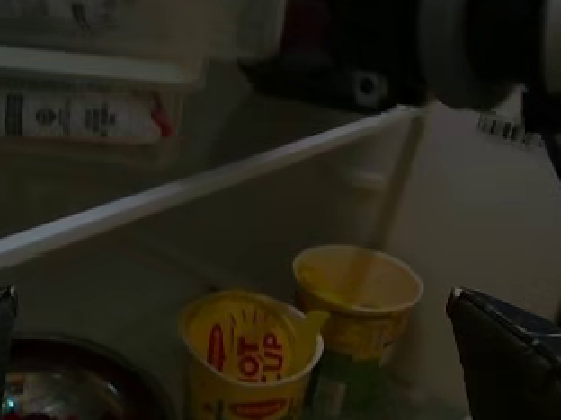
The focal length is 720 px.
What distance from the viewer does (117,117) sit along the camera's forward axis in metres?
0.32

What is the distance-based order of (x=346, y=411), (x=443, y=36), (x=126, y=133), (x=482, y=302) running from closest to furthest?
(x=482, y=302), (x=443, y=36), (x=126, y=133), (x=346, y=411)

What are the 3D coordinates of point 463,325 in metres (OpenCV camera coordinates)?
(0.026, 0.017, 0.107)

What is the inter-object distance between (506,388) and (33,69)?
0.26m

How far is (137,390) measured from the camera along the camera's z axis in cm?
42.3

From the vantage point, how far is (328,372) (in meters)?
0.51

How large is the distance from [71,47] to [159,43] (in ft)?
0.13

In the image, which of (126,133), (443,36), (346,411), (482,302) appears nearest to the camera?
(482,302)

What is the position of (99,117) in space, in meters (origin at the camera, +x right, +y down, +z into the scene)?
(-0.081, -0.042, 0.320)

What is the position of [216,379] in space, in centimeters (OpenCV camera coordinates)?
(-3.5, 9.5, 40.3)

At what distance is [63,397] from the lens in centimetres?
42.5

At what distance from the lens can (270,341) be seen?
18.19 inches

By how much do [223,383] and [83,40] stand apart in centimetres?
20.3

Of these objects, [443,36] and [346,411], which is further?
[346,411]

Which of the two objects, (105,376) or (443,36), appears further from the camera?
(105,376)

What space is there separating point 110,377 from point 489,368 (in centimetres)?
36.7

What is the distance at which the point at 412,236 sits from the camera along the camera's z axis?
1.806 feet

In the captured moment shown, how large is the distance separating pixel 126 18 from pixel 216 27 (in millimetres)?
37

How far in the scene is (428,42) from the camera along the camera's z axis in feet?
0.74

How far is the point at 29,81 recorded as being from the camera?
0.31 meters

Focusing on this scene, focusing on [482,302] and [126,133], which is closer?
[482,302]

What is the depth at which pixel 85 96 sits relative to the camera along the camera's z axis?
1.035 feet

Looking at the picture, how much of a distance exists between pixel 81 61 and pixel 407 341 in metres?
0.36
